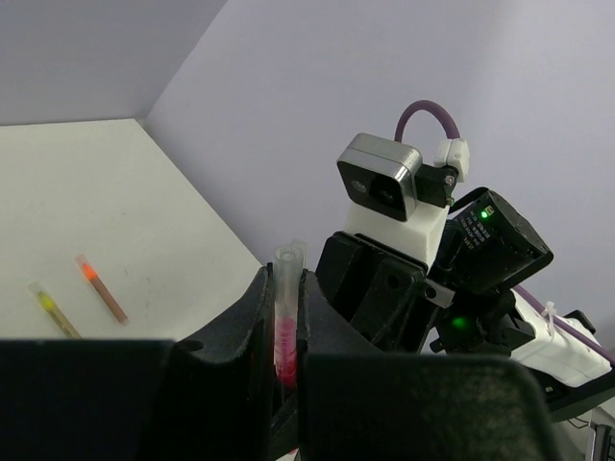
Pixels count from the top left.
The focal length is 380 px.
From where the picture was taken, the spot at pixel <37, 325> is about 45.1 cm away.
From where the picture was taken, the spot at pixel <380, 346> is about 19.7 cm away.
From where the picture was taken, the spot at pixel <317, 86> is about 73.0 cm away.
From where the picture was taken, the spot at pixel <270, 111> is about 77.6 cm away.
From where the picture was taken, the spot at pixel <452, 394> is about 3.2 cm away.
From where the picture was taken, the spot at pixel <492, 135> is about 66.5 cm away.
